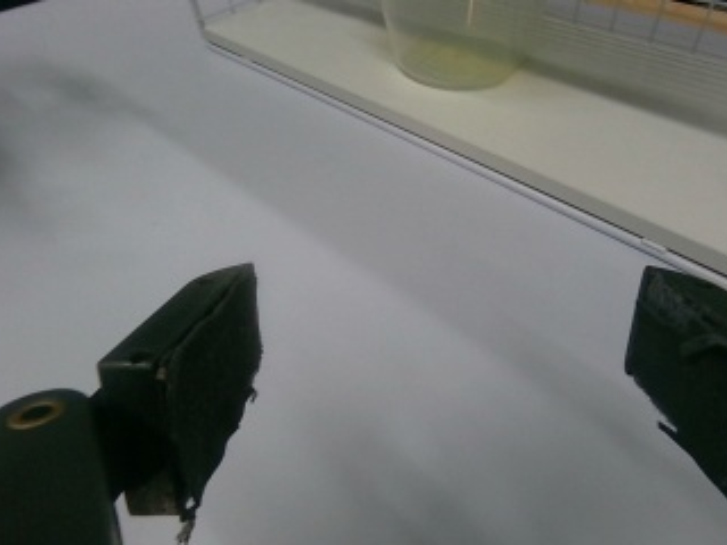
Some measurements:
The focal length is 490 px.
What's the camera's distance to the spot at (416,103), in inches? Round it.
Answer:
Around 11 inches.
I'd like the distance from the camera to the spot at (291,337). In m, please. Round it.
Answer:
Around 0.19 meters.
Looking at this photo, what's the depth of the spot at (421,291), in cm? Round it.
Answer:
Around 20 centimeters.
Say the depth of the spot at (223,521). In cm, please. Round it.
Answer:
Around 15 centimeters.
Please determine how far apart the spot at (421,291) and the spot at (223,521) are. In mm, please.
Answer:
Around 105 millimeters.
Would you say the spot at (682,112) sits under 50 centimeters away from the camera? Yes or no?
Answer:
Yes.
